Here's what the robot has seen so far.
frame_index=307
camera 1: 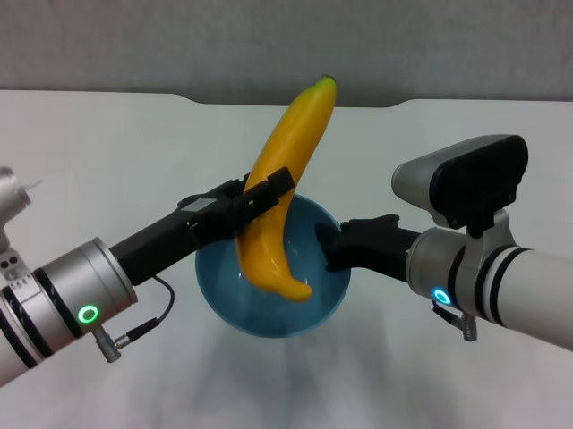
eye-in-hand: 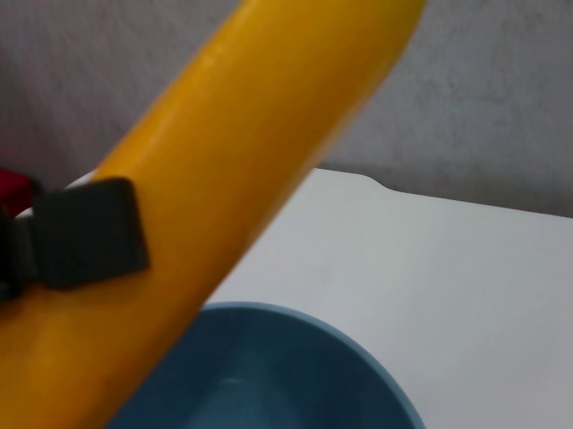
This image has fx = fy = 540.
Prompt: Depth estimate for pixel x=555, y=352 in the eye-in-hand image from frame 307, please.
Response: approximately 37cm

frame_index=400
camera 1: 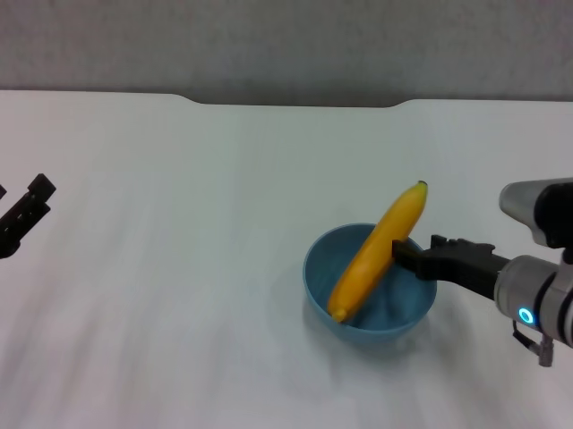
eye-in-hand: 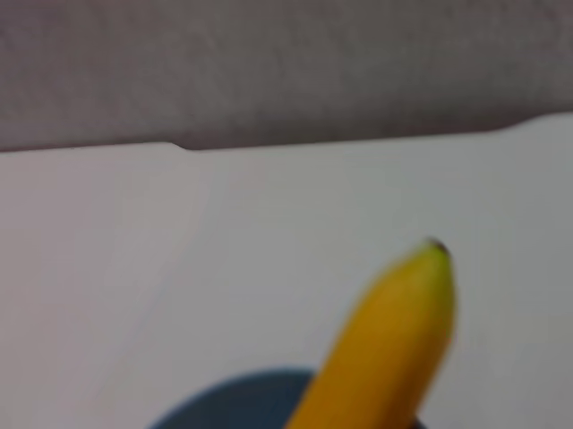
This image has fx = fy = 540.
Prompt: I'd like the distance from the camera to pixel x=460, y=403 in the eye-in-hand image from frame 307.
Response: approximately 35cm

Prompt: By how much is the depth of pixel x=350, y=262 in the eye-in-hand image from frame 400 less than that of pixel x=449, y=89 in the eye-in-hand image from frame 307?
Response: 11cm

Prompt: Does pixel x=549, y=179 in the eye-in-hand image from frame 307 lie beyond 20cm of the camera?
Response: yes

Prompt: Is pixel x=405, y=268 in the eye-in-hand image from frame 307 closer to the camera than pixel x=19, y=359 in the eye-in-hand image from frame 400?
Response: no

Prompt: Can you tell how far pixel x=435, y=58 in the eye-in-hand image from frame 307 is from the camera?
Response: approximately 49cm

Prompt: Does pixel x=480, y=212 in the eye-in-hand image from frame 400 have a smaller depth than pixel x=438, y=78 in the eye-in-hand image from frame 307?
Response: yes

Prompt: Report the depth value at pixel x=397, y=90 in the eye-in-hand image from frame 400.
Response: approximately 50cm

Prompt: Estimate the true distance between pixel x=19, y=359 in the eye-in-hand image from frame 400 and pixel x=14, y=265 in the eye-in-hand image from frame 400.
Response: approximately 12cm

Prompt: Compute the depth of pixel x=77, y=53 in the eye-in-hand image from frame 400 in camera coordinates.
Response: approximately 55cm

